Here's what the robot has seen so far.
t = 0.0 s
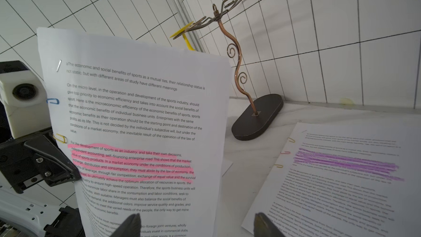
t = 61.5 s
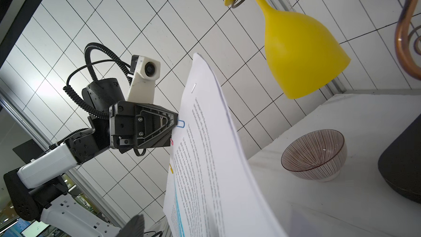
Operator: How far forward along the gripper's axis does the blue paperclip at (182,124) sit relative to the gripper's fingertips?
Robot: 12.3 centimetres
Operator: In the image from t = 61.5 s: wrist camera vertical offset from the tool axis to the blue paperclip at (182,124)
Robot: 0.5 centimetres up
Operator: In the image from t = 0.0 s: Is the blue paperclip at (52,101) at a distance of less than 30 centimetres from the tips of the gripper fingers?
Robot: yes
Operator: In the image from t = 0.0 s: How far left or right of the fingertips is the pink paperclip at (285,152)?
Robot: 21.7 centimetres to the right
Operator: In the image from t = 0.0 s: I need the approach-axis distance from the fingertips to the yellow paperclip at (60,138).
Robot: 7.8 centimetres
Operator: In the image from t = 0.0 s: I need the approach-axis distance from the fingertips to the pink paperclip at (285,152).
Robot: 26.5 centimetres
